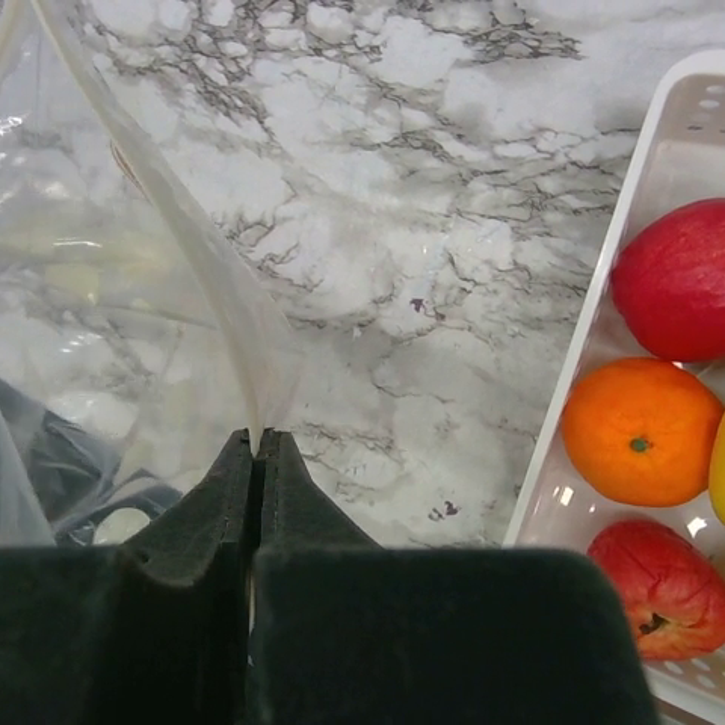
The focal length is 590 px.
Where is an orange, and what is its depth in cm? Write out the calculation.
Location: (641, 419)
Endpoints: (623, 501), (654, 359)
Size in the image = √((654 - 623)² + (501 - 359)²) = 145 px
Actual size ≈ 7.1 cm
Distance = focal length · actual size / size in the image = 590 · 7.1 / 145 = 28.9 cm
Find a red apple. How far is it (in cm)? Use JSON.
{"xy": [677, 603], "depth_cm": 27.9}
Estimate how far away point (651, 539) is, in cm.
29.6
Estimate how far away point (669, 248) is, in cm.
26.9
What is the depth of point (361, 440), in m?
0.41
